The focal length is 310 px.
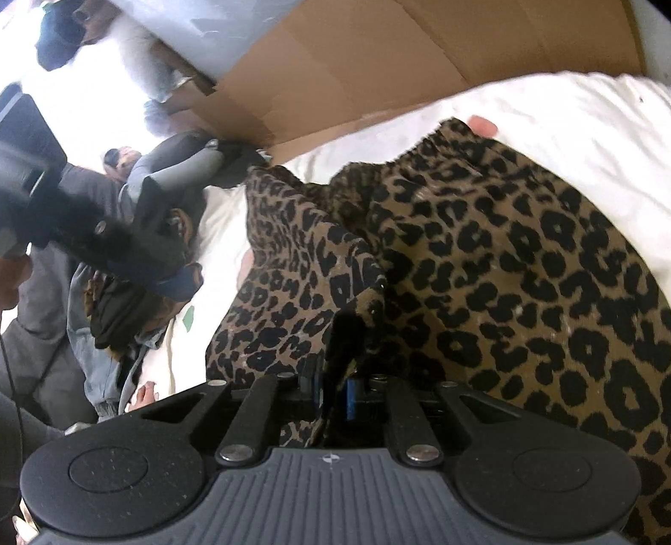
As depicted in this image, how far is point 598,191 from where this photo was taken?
0.150 meters

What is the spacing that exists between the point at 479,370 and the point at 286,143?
2.205 ft

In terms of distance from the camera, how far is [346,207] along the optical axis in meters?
0.299

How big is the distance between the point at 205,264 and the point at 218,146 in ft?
1.149

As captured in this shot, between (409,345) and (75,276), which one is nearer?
(409,345)

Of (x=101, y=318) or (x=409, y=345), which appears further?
(x=101, y=318)

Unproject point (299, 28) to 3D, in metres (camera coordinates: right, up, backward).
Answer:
(-0.053, 0.356, -0.357)

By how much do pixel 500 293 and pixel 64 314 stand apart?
3.092 ft

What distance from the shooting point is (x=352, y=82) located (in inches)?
16.85

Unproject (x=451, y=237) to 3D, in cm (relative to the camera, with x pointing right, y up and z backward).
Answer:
(8.0, 2.5, -20.8)

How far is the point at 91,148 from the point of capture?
2.210 feet

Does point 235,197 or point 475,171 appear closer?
point 475,171

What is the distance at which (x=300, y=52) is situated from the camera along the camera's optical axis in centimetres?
41.0

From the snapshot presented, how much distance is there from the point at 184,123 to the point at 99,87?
0.305 meters

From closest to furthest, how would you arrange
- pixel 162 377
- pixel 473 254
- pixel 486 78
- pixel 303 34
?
pixel 473 254 → pixel 486 78 → pixel 303 34 → pixel 162 377

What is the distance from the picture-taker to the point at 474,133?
24.6 centimetres

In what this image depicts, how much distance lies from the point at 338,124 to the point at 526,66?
37.4 centimetres

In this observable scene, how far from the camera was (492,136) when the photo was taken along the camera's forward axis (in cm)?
24.6

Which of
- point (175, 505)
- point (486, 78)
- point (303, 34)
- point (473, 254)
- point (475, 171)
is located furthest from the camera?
point (303, 34)

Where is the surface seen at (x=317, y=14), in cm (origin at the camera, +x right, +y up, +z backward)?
(-2.4, 34.7, -32.0)

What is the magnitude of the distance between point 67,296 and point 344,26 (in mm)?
866

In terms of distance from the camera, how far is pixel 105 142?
69.9 cm

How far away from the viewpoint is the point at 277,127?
657 mm
